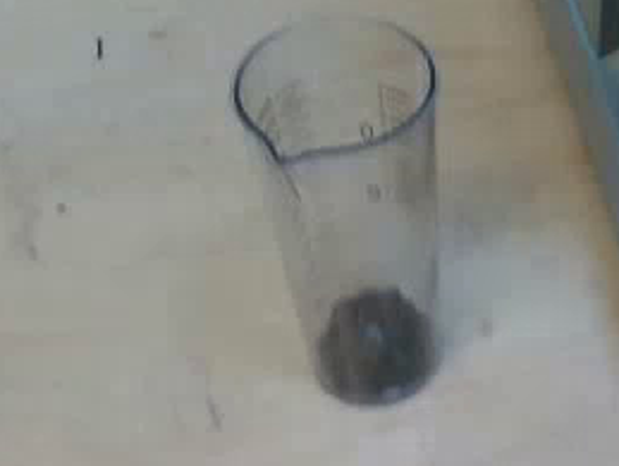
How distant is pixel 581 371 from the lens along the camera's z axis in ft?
1.45

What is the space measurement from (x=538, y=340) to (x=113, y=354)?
13.5cm

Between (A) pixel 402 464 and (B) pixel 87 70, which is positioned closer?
(A) pixel 402 464

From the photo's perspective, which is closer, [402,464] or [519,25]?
[402,464]

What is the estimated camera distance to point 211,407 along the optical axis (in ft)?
1.48

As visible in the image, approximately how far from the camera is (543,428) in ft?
1.41

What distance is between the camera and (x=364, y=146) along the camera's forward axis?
35.7 centimetres

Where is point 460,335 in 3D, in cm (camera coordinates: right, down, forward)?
(4.7, 3.3, 45.8)

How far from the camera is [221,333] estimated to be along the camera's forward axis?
47.1 centimetres

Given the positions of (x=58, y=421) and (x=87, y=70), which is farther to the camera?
(x=87, y=70)

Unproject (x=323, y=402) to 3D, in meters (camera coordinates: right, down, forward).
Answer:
(0.004, 0.052, 0.447)

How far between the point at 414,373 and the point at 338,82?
0.10m

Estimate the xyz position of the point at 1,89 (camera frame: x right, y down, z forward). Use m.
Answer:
(-0.114, -0.053, 0.566)

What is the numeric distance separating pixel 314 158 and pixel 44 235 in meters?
0.18

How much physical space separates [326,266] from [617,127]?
0.11 m

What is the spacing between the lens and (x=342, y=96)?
40.6 cm

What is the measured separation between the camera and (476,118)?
52.5 cm

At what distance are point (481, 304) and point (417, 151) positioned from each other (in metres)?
0.11

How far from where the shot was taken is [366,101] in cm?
40.6

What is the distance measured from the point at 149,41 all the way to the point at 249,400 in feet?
0.59

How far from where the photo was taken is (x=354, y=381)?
43.5 cm
